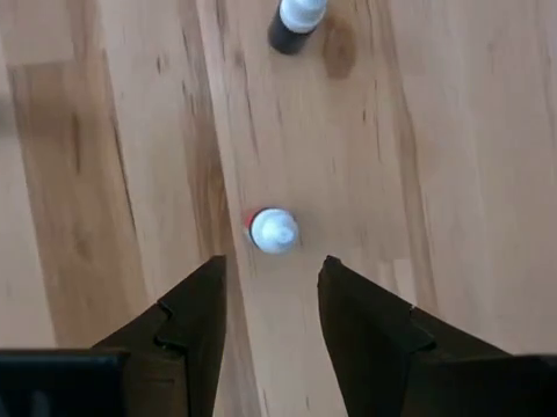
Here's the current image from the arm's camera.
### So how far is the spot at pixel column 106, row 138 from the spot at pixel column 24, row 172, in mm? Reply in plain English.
The segment joining the spot at pixel column 106, row 138 and the spot at pixel column 24, row 172 has a length of 39 mm.

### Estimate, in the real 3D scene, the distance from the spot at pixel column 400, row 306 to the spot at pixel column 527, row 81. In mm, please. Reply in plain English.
The 3D distance between the spot at pixel column 400, row 306 and the spot at pixel column 527, row 81 comes to 191 mm.

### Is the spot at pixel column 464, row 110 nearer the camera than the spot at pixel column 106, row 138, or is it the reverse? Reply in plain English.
Between the spot at pixel column 464, row 110 and the spot at pixel column 106, row 138, the one more in the foreground is the spot at pixel column 106, row 138.

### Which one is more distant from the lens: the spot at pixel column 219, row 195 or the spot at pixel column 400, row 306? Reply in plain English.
Between the spot at pixel column 219, row 195 and the spot at pixel column 400, row 306, the object deeper in the scene is the spot at pixel column 219, row 195.

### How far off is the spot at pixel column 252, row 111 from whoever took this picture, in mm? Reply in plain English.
From where the picture was taken, the spot at pixel column 252, row 111 is about 179 mm away.

